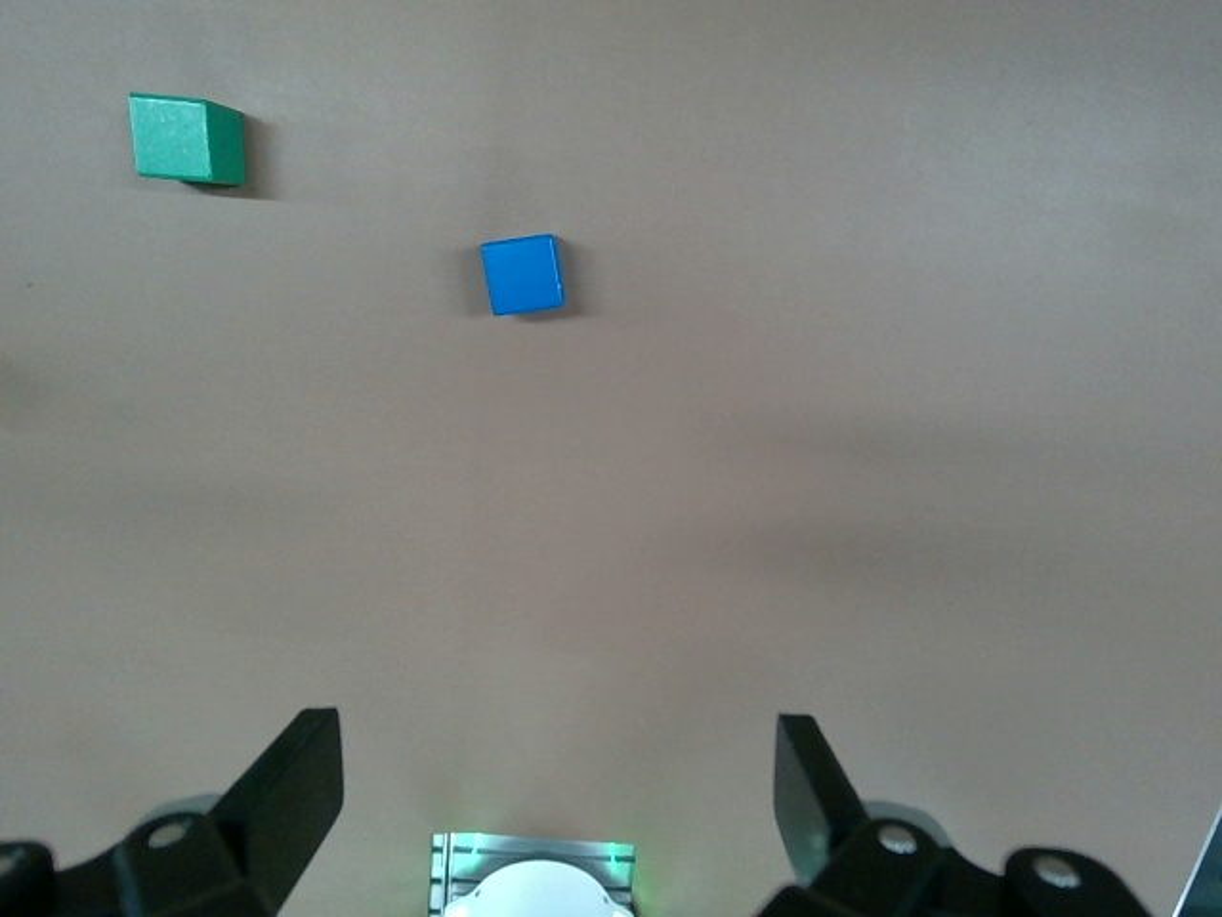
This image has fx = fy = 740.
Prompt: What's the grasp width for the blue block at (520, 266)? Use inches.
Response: 2.0 in

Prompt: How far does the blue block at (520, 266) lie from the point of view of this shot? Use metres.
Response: 0.507 m

